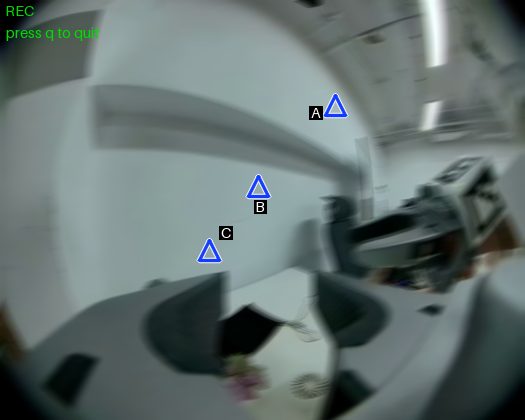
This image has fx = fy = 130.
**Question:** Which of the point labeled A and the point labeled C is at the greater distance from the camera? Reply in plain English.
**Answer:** The point labeled A, by depth.

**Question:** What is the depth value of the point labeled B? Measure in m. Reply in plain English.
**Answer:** Approximately 0.668 meters.

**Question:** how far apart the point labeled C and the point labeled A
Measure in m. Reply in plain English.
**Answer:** Looks like 1.576 meters.

